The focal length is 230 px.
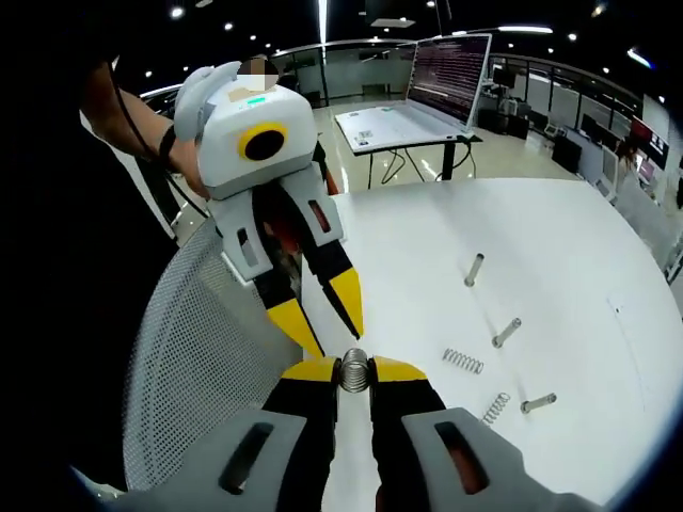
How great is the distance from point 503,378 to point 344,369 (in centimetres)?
22.9

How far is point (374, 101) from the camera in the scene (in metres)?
4.502

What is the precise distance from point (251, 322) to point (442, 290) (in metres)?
0.262

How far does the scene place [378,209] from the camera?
1.500ft

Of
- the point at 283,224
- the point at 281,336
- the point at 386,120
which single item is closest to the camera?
the point at 283,224

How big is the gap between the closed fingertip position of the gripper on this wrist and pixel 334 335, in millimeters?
160

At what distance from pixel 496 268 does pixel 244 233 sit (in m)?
0.361

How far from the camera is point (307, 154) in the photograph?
133mm

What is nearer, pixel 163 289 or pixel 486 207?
pixel 163 289

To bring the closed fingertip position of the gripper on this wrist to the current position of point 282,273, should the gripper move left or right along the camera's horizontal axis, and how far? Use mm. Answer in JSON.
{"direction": "left", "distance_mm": 48}

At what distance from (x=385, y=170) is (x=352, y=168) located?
0.402 meters

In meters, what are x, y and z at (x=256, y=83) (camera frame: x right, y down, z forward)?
(-0.052, -0.099, 0.088)

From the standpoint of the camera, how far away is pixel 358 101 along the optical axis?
4.635 metres

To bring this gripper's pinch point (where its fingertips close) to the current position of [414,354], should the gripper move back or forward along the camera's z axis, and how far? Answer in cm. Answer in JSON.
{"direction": "forward", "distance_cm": 12.3}

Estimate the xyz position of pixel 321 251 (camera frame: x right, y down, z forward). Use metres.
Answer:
(-0.019, -0.007, 0.148)

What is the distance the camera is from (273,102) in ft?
0.283

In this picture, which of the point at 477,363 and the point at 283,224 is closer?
the point at 283,224

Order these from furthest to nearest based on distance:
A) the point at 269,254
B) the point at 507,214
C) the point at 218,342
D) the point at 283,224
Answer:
the point at 507,214 > the point at 218,342 > the point at 283,224 > the point at 269,254

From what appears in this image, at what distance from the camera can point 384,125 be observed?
447mm

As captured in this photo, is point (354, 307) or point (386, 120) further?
point (386, 120)

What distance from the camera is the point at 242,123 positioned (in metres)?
0.084

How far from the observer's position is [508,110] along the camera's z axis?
10.015ft

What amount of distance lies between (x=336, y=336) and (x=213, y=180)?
231 mm

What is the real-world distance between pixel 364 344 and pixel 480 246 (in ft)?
0.867

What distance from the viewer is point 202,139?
0.277 feet

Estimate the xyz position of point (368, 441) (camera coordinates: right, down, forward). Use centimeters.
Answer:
(1.9, 19.1, 18.4)

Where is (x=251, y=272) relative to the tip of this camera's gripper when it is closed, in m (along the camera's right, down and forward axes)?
(-0.066, -0.055, 0.006)
